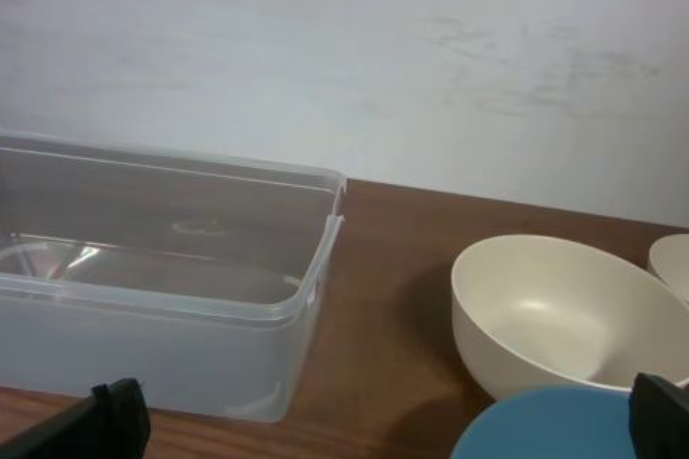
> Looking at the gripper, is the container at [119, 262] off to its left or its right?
From what I can see, left.
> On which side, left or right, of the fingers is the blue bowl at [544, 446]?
The answer is right.
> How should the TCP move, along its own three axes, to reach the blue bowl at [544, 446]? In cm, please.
Move 9.2 centimeters right, 14.5 centimeters down and 11.6 centimeters forward.
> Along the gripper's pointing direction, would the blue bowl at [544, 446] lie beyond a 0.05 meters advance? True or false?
True
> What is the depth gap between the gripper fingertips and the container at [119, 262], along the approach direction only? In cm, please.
Still 29.4 centimeters.
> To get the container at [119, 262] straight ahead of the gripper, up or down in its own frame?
The gripper should go down.
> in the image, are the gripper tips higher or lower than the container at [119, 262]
In the image, the gripper tips appear lower than the container at [119, 262].
